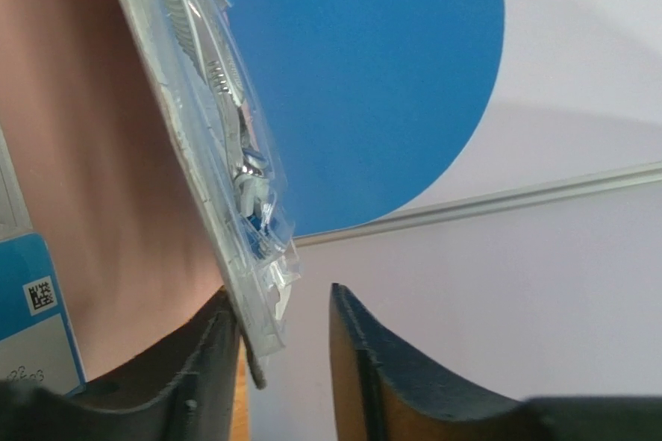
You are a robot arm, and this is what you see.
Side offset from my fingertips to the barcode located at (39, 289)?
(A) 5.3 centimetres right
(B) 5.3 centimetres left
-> B
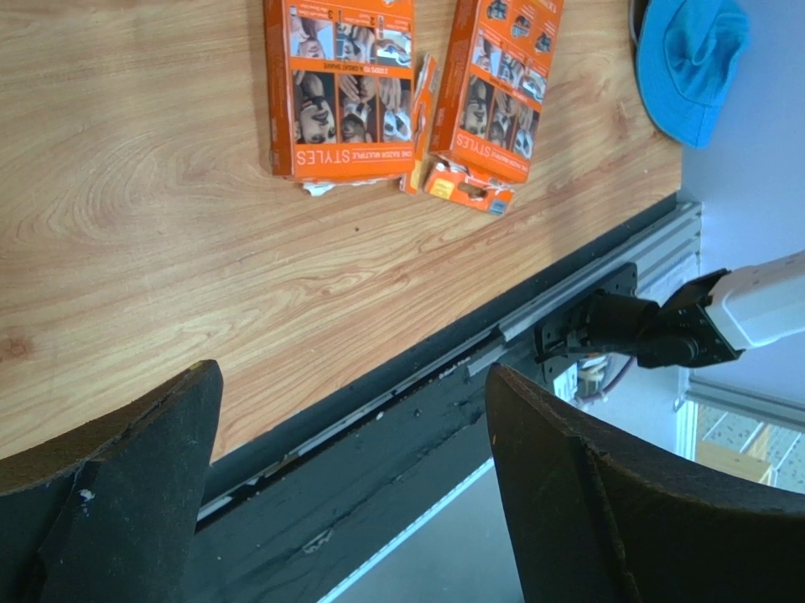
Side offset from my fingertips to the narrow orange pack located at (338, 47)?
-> 1.1 centimetres left
